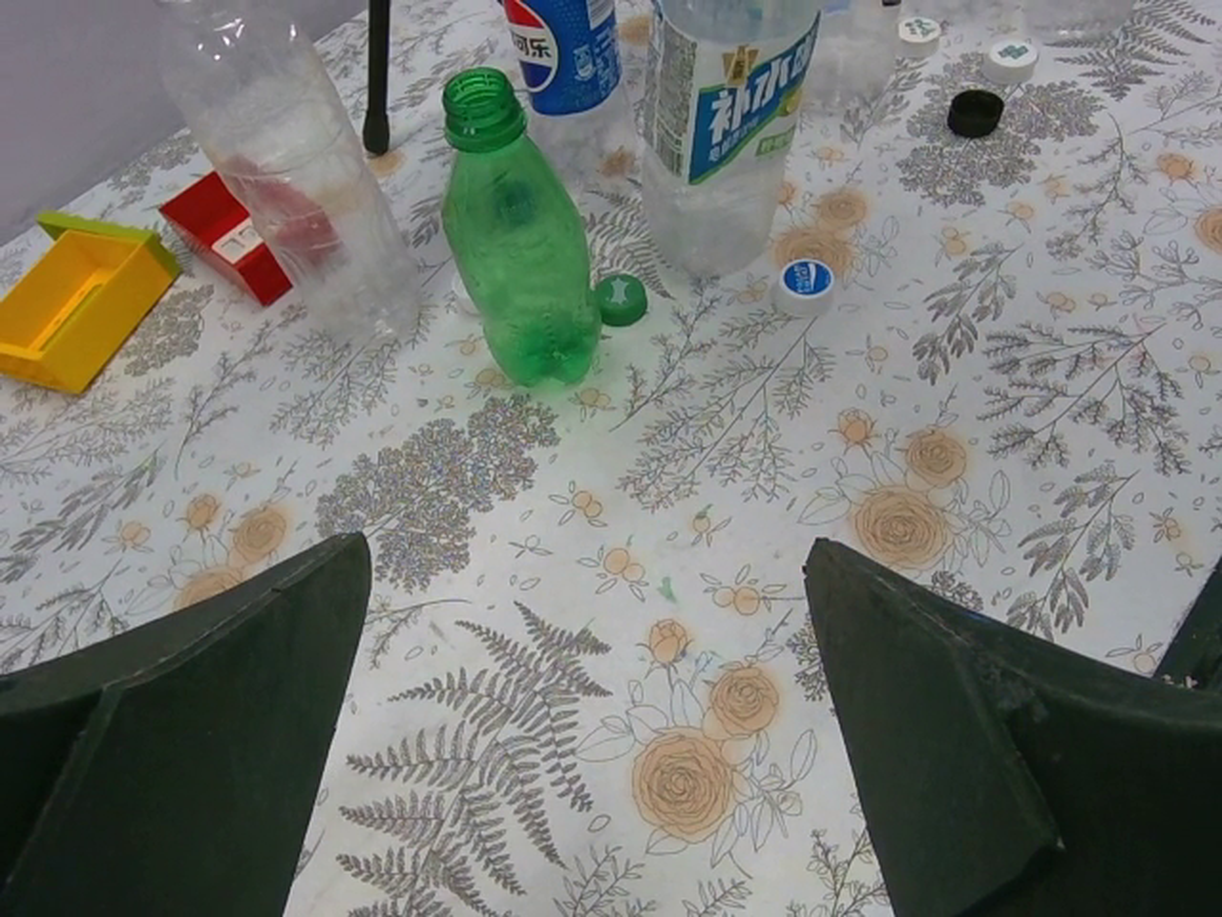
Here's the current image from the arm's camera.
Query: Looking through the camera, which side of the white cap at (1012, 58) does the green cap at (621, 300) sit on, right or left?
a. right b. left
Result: b. left
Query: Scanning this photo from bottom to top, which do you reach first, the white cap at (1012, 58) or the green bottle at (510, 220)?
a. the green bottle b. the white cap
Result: a. the green bottle
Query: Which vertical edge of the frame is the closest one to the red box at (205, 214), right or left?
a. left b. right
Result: a. left
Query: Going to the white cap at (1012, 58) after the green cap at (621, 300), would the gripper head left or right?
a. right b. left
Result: a. right
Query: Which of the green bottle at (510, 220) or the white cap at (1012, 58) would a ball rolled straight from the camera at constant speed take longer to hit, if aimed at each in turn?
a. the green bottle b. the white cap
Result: b. the white cap
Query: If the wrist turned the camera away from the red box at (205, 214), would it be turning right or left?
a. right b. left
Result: a. right
